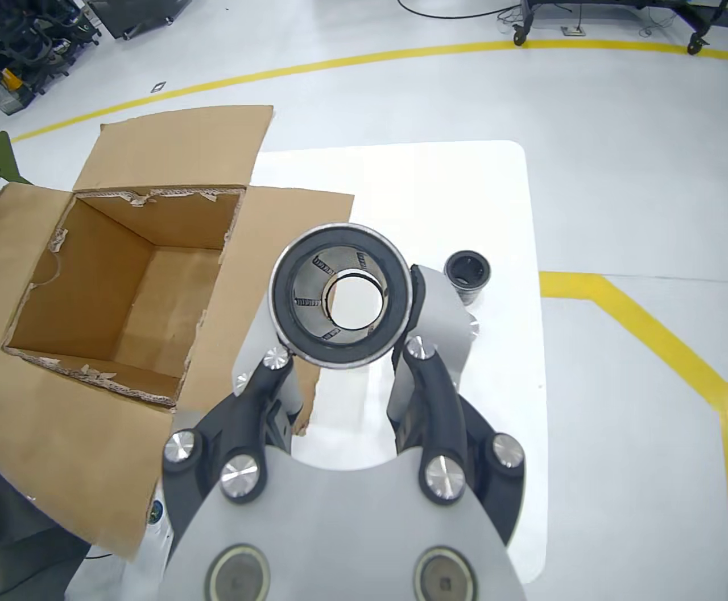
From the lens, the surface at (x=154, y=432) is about 221 millimetres away.
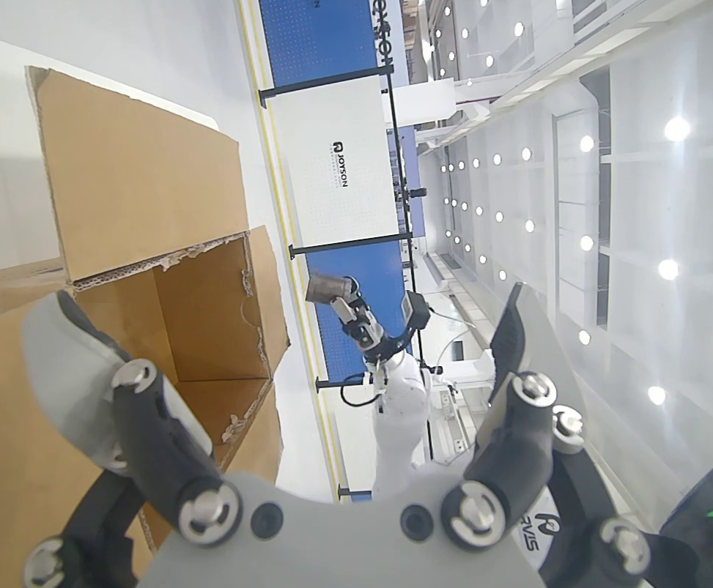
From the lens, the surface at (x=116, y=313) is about 417 millimetres away.
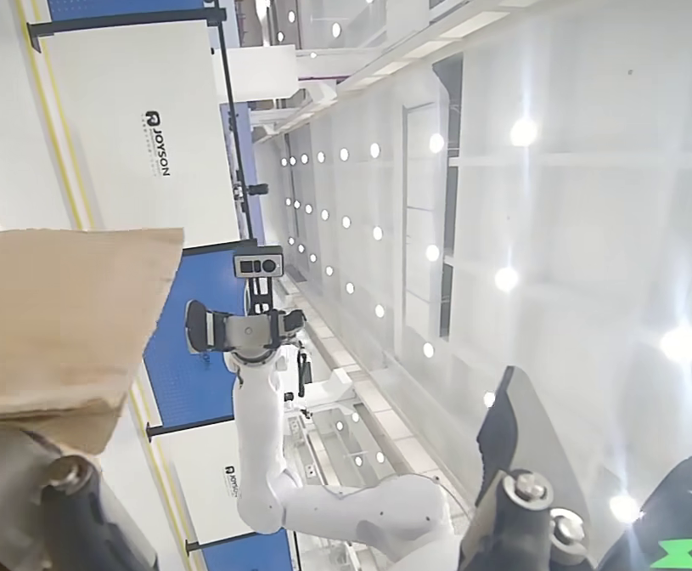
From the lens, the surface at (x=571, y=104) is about 4150 millimetres away.
